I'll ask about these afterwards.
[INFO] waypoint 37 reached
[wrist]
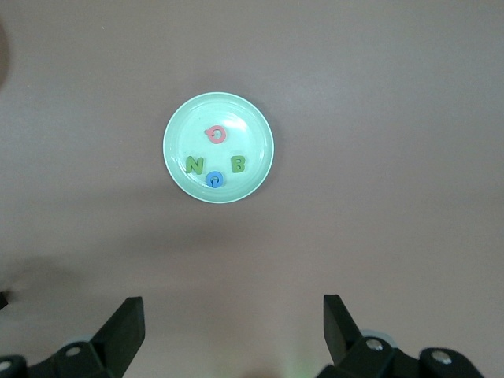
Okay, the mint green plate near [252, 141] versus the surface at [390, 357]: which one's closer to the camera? The surface at [390, 357]
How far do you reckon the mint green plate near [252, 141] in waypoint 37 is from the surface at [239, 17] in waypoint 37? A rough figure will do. 0.22 m
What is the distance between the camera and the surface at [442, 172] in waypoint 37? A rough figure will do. 0.59 m
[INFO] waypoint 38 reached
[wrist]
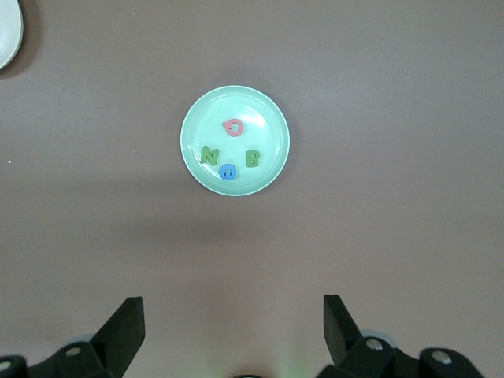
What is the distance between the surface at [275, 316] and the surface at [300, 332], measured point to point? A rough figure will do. 0.06 m
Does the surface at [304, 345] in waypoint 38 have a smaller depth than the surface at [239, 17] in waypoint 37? No
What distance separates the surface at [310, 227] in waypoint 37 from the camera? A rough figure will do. 0.60 m
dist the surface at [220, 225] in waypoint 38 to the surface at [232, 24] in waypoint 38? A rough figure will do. 0.37 m
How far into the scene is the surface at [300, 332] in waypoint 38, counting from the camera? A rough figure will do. 0.65 m
